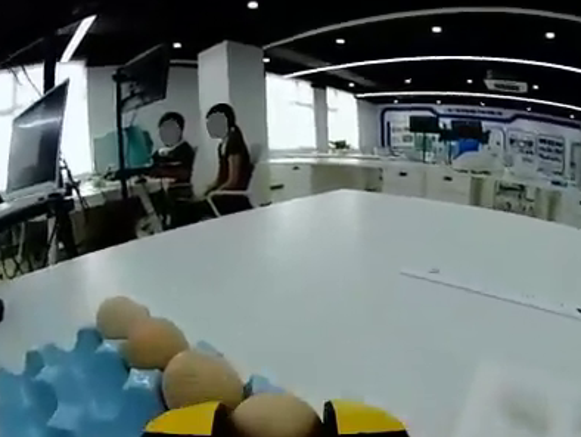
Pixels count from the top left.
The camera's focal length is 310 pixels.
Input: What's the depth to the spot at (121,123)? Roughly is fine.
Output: Approx. 1.50 meters
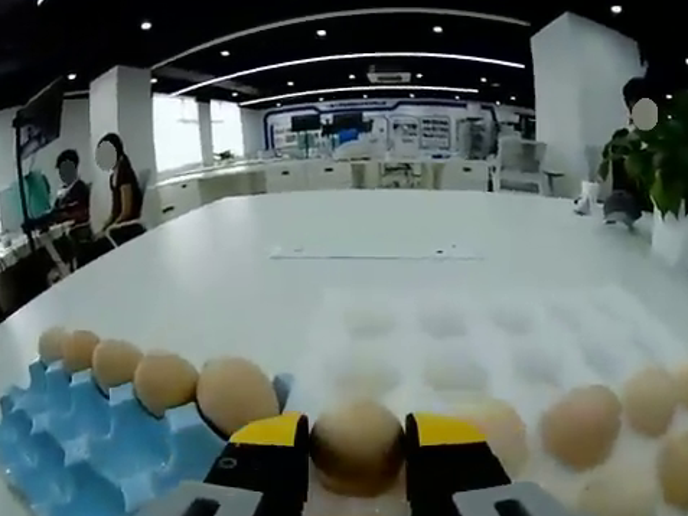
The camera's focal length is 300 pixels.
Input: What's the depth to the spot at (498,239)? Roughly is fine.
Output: Approx. 0.45 meters
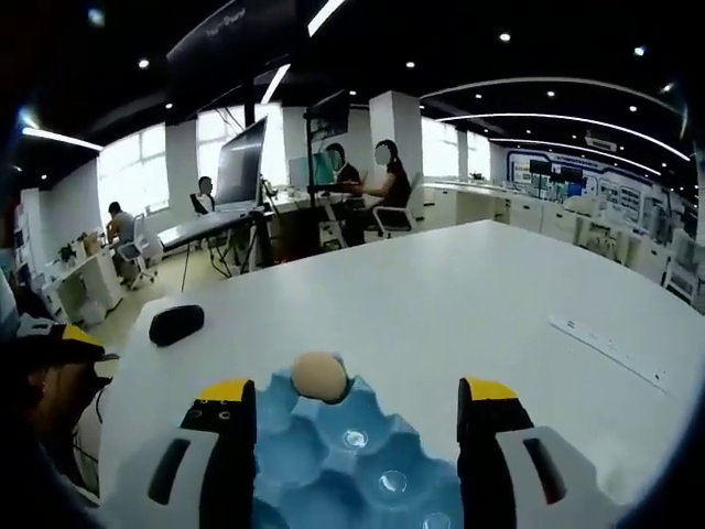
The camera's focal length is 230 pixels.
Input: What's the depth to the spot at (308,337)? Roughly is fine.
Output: Approx. 0.26 meters
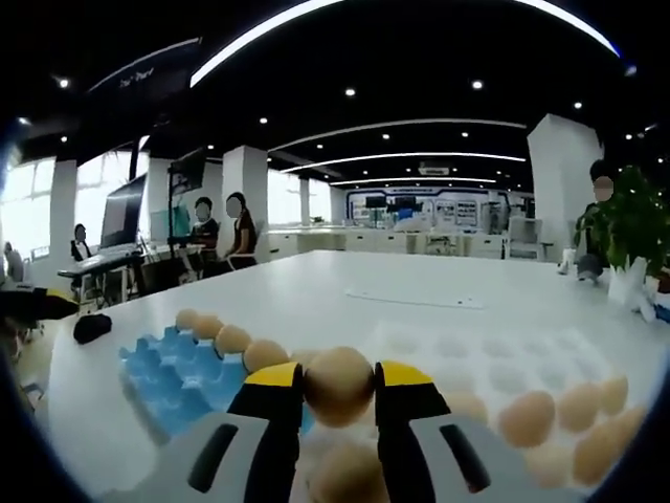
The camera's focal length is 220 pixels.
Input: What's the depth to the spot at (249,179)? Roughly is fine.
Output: Approx. 3.95 meters
